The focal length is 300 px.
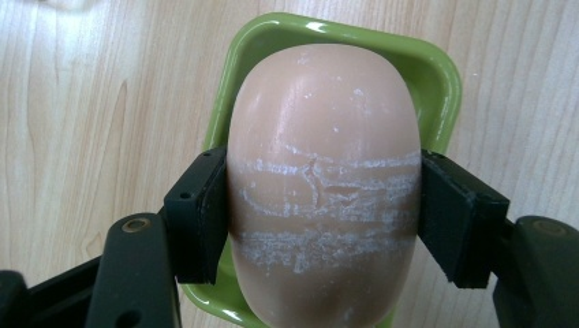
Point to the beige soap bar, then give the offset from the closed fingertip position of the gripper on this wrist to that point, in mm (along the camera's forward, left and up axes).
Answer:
[325, 185], offset (-46, 2, -3)

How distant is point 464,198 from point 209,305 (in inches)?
4.04

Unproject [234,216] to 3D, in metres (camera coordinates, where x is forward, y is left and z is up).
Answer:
(0.076, 0.014, -0.013)

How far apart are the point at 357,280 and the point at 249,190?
3.4cm

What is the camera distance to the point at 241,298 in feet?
0.414

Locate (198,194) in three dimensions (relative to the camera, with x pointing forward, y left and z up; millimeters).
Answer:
(65, 20, -7)

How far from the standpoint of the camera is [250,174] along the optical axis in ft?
0.228

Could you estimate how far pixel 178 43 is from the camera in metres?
0.159

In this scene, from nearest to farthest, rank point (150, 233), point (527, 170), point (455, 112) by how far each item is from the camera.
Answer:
point (150, 233) → point (455, 112) → point (527, 170)

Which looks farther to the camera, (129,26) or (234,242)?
(129,26)

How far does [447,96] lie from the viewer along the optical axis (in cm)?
10.4

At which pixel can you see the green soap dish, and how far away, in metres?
(437, 82), 0.106 metres

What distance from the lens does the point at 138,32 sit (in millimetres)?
164

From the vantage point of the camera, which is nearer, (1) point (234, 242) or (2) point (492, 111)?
(1) point (234, 242)

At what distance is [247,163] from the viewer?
0.070m

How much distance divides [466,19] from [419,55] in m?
0.052

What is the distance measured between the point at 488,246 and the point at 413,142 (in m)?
0.028

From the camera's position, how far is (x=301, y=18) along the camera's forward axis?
111mm

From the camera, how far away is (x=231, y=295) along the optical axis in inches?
4.96
